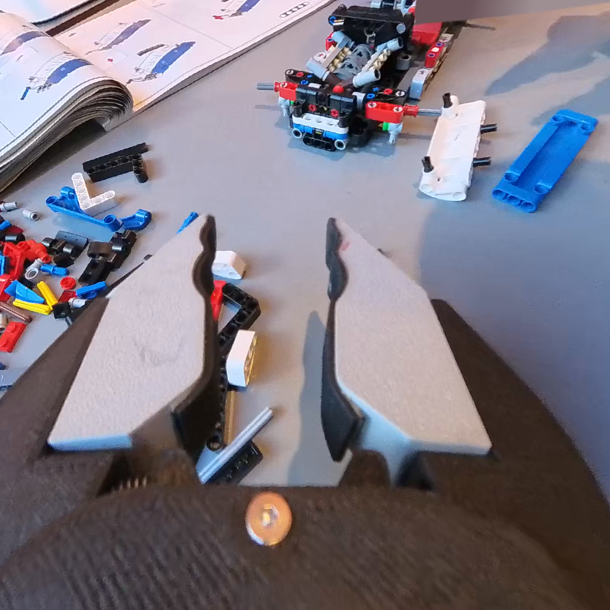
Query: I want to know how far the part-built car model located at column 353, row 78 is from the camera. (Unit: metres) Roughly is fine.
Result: 0.23 metres
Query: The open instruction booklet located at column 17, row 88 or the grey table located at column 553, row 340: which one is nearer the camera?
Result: The grey table
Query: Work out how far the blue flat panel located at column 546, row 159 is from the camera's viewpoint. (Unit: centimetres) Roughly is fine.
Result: 23 centimetres
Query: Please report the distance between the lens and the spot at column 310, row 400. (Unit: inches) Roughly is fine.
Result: 7 inches
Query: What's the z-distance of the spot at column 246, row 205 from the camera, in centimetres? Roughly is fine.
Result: 23 centimetres
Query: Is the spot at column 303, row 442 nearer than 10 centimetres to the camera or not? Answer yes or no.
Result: No
